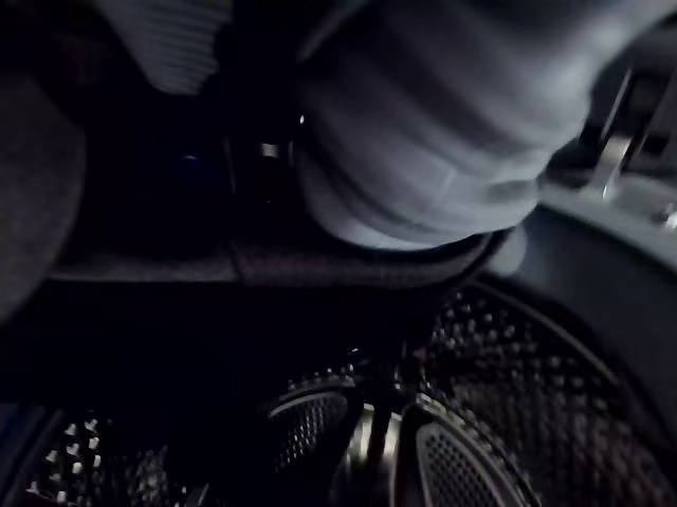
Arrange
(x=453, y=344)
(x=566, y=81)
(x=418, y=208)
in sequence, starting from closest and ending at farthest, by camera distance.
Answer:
(x=566, y=81)
(x=418, y=208)
(x=453, y=344)

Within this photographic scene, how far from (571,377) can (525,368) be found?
0.038ft

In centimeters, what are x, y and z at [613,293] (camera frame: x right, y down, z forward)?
(12.0, 1.2, 14.3)

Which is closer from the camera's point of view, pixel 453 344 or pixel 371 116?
pixel 371 116

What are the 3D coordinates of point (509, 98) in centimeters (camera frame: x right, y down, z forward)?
(4.5, -4.6, 8.8)

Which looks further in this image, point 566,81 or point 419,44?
point 419,44

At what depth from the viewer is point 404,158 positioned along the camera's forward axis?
0.068 meters

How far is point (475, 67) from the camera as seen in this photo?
85mm

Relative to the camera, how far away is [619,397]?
0.082 metres

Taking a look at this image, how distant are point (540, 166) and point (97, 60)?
133 mm

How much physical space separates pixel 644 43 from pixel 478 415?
0.186 metres

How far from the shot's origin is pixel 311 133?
0.071m

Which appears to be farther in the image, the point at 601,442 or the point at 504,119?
the point at 601,442

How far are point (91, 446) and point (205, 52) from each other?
12.2 cm

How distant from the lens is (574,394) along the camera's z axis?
88mm

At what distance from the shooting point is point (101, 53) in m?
0.100

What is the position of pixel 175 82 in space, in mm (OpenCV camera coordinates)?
(-50, -54, 94)

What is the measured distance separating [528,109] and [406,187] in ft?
0.086

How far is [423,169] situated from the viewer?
69 millimetres

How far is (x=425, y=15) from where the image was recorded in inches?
2.88

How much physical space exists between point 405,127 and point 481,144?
0.015 m

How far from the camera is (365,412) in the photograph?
4.29 inches

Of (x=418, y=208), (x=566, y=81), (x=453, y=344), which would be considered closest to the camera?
(x=566, y=81)
